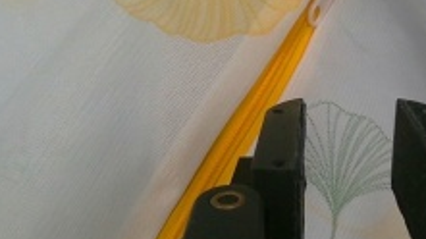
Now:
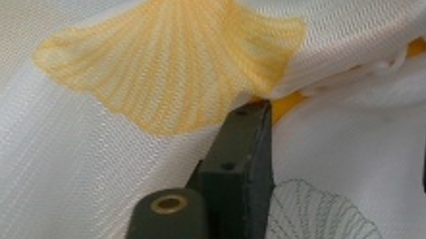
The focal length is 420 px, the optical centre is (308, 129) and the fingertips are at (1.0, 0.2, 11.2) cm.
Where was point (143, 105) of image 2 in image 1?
[192, 26]
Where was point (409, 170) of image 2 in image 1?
[390, 87]
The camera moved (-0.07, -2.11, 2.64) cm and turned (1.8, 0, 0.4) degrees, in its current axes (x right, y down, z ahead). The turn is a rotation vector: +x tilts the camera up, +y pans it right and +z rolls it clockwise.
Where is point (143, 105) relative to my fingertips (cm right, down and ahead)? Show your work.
Match in image 1: (192, 26)
Lens distortion: small
Corrected for the turn = (192, 26) rotated by (-1.8, 0, -0.4) degrees = (192, 41)
Shift in y = 41 - 105 = -64 px
Pixels from centre = 41 - 129 = -88 px
Depth = (focal length * move down - pixels from centre * move ahead) / shift = (420 * (-2.11) - (-88) * 2.64) / (-64) = (-886.2 - (-232.32)) / (-64) = -653.88 / (-64) = 10.2 cm
Right of the camera = (x - centre x) * depth / focal length = (143 - 308) * 10.2 / 420 = -4.0 cm
Down from the camera = (y - centre y) * depth / focal length = (105 - 129) * 10.2 / 420 = -0.6 cm
From the fingertips = (right, down, depth) - fingertips = (-4.0, -0.6, 10.2) - (1.0, 0.2, 11.2) = (-5.0, -0.8, -1.0) cm
Between the fingers? no
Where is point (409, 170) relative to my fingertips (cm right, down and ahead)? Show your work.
Match in image 1: (390, 87)
Lens distortion: small
Corrected for the turn = (390, 87) rotated by (-1.8, 0, -0.4) degrees = (390, 100)
Shift in y = 100 - 170 = -70 px
Pixels from centre = 100 - 129 = -29 px
Depth = (focal length * move down - pixels from centre * move ahead) / shift = (420 * (-2.11) - (-29) * 2.64) / (-70) = (-886.2 - (-76.56)) / (-70) = -809.64 / (-70) = 11.6 cm
Right of the camera = (x - centre x) * depth / focal length = (409 - 308) * 11.6 / 420 = 2.8 cm
Down from the camera = (y - centre y) * depth / focal length = (170 - 129) * 11.6 / 420 = 1.1 cm
From the fingertips = (right, down, depth) - fingertips = (2.8, 1.1, 11.6) - (1.0, 0.2, 11.2) = (1.8, 0.9, 0.4) cm
Between the fingers? maybe
